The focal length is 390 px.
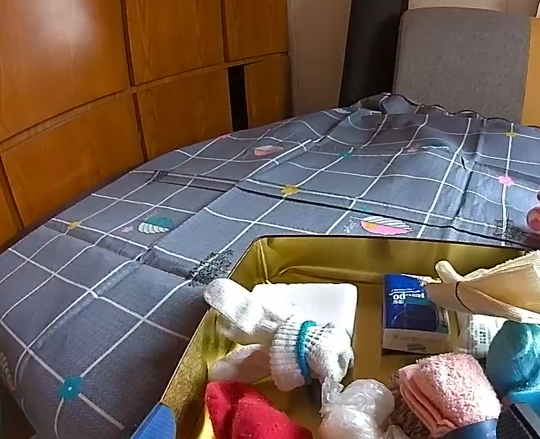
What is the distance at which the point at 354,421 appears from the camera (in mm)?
196

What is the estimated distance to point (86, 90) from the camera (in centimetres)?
79.3

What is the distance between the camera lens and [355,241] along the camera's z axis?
14.35 inches

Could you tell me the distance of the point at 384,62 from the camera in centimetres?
111.5

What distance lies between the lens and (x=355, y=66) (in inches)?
45.63

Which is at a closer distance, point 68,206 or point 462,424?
point 462,424

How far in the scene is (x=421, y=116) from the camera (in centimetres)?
88.2

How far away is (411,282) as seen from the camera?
0.314 m

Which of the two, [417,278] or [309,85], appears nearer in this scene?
[417,278]

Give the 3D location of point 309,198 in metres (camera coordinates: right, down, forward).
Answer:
(0.057, -0.031, 0.565)

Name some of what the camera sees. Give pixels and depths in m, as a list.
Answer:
- gold tray [274, 253]: 0.395 m
- red cloth [256, 436]: 0.197 m
- cream cloth [501, 284]: 0.216 m
- banded pink towel [457, 417]: 0.168 m
- white glove [274, 328]: 0.272 m
- white block [319, 304]: 0.319 m

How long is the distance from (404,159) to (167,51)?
0.705 metres

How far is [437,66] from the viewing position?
960 mm

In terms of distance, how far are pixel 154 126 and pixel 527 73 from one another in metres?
0.996

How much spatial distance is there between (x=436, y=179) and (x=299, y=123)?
0.411 meters

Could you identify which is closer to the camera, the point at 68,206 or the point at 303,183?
the point at 303,183

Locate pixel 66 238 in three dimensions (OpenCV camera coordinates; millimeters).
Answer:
(-332, 16, 567)

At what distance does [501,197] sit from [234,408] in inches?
19.87
